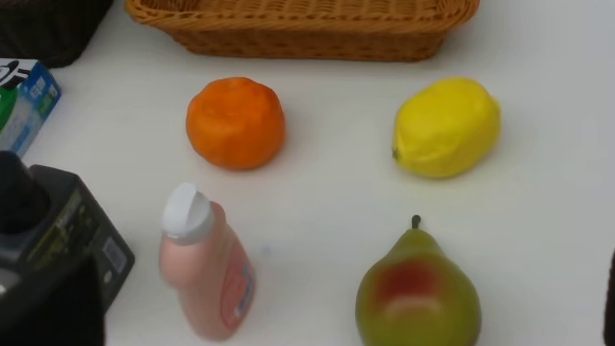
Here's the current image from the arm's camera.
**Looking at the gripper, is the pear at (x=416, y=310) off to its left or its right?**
right

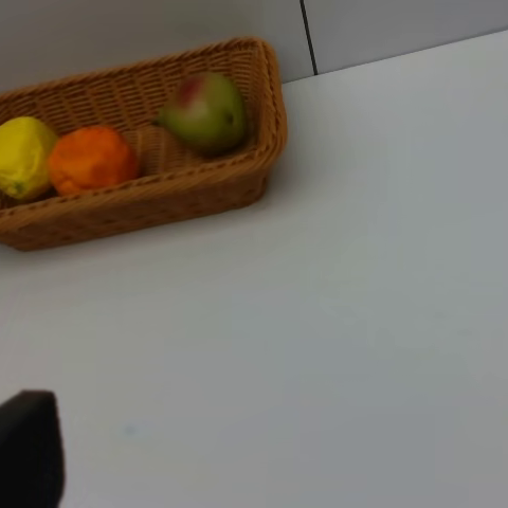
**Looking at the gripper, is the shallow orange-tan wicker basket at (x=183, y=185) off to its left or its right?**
left

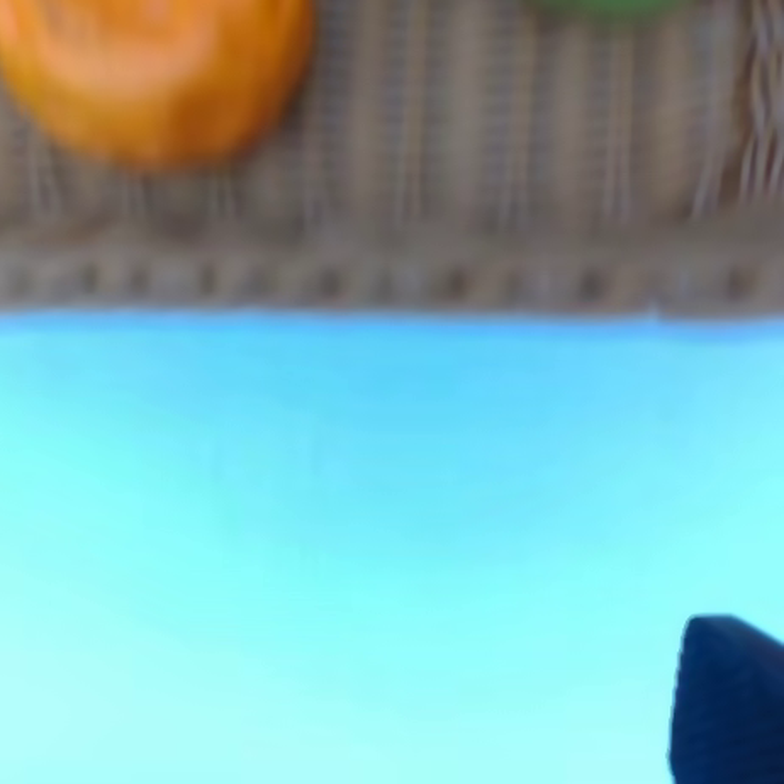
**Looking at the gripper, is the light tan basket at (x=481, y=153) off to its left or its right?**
right

